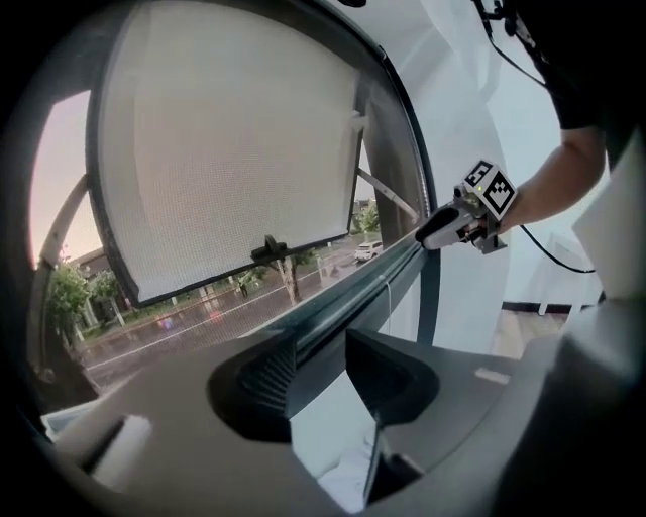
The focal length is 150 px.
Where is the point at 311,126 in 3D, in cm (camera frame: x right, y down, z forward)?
(-3.8, -41.6, 40.4)

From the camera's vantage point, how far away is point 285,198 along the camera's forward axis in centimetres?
45.3

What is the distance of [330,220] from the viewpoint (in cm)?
62.2

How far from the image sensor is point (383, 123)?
461 millimetres

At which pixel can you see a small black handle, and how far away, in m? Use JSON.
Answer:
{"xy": [271, 249], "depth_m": 0.460}

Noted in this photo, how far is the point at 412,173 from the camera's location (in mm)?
453

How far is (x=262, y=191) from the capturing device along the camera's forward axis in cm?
39.6

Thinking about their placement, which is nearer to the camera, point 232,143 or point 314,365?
point 314,365

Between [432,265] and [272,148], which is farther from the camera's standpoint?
[432,265]

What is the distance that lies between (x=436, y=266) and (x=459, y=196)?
37.8cm

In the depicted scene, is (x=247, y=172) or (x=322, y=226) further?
(x=322, y=226)

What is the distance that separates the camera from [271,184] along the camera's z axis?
40.4 centimetres

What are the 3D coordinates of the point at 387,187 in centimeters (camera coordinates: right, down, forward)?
(24.7, -26.6, 53.7)

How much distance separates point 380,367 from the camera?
0.063 meters

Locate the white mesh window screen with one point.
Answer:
(232, 141)

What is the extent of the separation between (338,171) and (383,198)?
0.727 ft

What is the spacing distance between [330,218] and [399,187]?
29.7 centimetres

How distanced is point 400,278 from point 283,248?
1.228ft

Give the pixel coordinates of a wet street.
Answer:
(202, 318)

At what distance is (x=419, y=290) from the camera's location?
0.579 meters
